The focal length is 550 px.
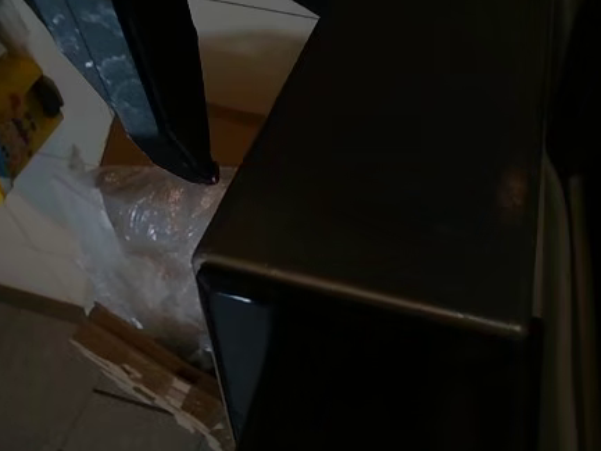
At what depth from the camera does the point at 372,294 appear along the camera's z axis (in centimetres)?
7.1

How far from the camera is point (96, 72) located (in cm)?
7.8

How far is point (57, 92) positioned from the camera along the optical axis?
128.7cm

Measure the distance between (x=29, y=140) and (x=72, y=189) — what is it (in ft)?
1.276

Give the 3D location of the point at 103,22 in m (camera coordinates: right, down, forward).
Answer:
(-0.024, -0.025, 0.069)

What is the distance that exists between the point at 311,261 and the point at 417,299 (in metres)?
0.015

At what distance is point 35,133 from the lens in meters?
1.262

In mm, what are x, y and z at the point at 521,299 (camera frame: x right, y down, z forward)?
(28, 9, 69)

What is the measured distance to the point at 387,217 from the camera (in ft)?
0.255

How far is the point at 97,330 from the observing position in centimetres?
96.9

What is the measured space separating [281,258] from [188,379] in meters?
0.923

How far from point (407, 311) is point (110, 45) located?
5.1 cm

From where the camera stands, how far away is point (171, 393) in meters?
0.930

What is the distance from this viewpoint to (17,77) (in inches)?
47.06

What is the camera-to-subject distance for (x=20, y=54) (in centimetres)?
120.7

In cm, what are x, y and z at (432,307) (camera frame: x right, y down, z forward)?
(1.7, 1.1, 6.9)
